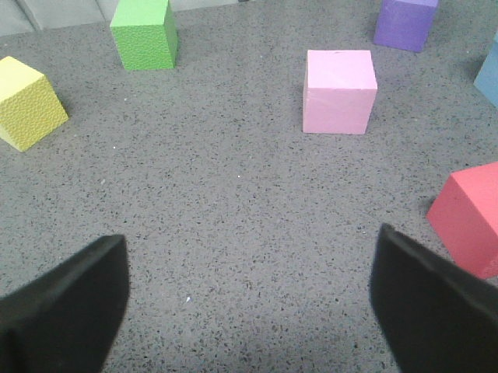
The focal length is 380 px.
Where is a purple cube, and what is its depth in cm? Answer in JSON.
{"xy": [405, 19], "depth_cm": 45.0}
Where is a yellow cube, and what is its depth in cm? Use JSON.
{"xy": [32, 110], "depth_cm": 38.1}
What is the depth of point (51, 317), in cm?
7.0
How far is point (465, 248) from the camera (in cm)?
28.3
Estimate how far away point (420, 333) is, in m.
0.09
